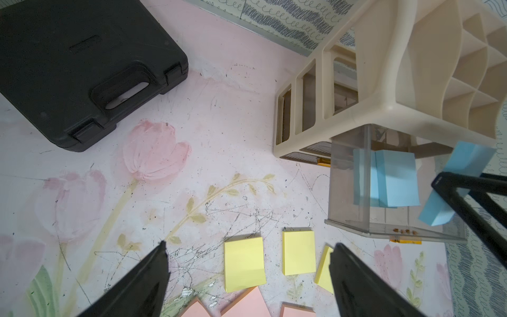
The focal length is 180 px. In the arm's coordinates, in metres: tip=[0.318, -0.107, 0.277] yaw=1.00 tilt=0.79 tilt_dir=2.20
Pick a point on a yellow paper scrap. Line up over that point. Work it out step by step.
Yellow paper scrap: at (323, 278)
Where the gripper would land: (202, 219)
Error right in the image: about 0.260 m
Error up in the image: about -0.120 m
Image right, in the arm's axes = (cos(yaw), sin(yaw)) = (cos(1.00), sin(1.00)) = (0.540, 0.841)
Image up, in the arm's axes = (-sin(yaw), cos(yaw)) = (-0.841, 0.540)
Move = error right * image right + error up * image up = 0.260 * (0.540, 0.841) + (-0.120) * (-0.841, 0.540) = (0.241, 0.154) m
Target = tip + move = (0.318, -0.107) + (0.241, 0.154) = (0.559, 0.047) m
Length of the move = sqrt(0.241^2 + 0.154^2) = 0.286 m
Lined up before the move (within 0.02 m)? 0.286 >= 0.02, so no
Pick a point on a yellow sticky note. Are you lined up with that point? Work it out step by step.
Yellow sticky note: at (243, 252)
Where the gripper would land: (202, 219)
Error right in the image: about 0.080 m
Error up in the image: about -0.058 m
Image right, in the arm's axes = (cos(yaw), sin(yaw)) = (cos(1.00), sin(1.00)) = (0.540, 0.841)
Image up, in the arm's axes = (-sin(yaw), cos(yaw)) = (-0.841, 0.540)
Move = error right * image right + error up * image up = 0.080 * (0.540, 0.841) + (-0.058) * (-0.841, 0.540) = (0.092, 0.036) m
Target = tip + move = (0.318, -0.107) + (0.092, 0.036) = (0.410, -0.071) m
Length of the move = sqrt(0.092^2 + 0.036^2) = 0.099 m
Lined up (within 0.02 m)? 0.099 >= 0.02, so no
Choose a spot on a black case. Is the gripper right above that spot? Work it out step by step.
Black case: at (80, 51)
Where the gripper would land: (202, 219)
Error right in the image: about -0.194 m
Error up in the image: about 0.228 m
Image right, in the arm's axes = (cos(yaw), sin(yaw)) = (cos(1.00), sin(1.00)) = (0.540, 0.841)
Image up, in the arm's axes = (-sin(yaw), cos(yaw)) = (-0.841, 0.540)
Move = error right * image right + error up * image up = -0.194 * (0.540, 0.841) + 0.228 * (-0.841, 0.540) = (-0.297, -0.040) m
Target = tip + move = (0.318, -0.107) + (-0.297, -0.040) = (0.021, -0.147) m
Length of the move = sqrt((-0.297)^2 + (-0.040)^2) = 0.300 m
Lined up (within 0.02 m)? 0.300 >= 0.02, so no
